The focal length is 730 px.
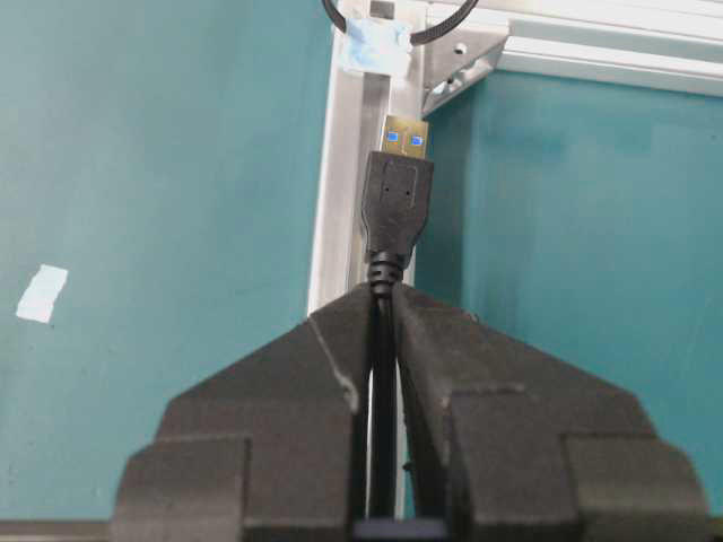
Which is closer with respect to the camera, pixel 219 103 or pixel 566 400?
pixel 566 400

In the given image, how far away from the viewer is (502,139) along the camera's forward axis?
0.834 feet

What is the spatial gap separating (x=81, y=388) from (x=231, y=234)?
6.4 cm

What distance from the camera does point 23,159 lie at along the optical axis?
0.23m

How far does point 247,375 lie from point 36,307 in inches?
6.02

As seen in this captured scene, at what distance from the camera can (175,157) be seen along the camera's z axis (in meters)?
0.24

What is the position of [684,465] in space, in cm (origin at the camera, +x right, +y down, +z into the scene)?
(3.1, 1.8, 7.0)

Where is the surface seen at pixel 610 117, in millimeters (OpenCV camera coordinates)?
(90, -58, 262)

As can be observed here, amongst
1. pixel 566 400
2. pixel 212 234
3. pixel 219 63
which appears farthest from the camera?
pixel 219 63

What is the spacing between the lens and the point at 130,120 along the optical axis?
0.24 m

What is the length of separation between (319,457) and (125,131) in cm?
19.7

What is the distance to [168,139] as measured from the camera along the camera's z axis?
24.2 cm

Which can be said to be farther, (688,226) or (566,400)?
(688,226)

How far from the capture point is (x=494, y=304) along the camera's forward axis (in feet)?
0.76

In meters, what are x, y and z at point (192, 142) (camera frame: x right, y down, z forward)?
(-0.054, -0.046, 0.242)

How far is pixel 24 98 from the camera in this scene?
0.24m

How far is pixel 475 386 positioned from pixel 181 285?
15.5 cm

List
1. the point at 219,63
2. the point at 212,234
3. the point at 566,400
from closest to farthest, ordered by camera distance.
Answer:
the point at 566,400 < the point at 212,234 < the point at 219,63

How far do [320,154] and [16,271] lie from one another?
10.2 cm

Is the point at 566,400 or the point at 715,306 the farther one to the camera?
the point at 715,306

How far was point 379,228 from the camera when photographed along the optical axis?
16.1cm

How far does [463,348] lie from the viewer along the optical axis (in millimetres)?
101

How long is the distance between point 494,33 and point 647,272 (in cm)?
9.3
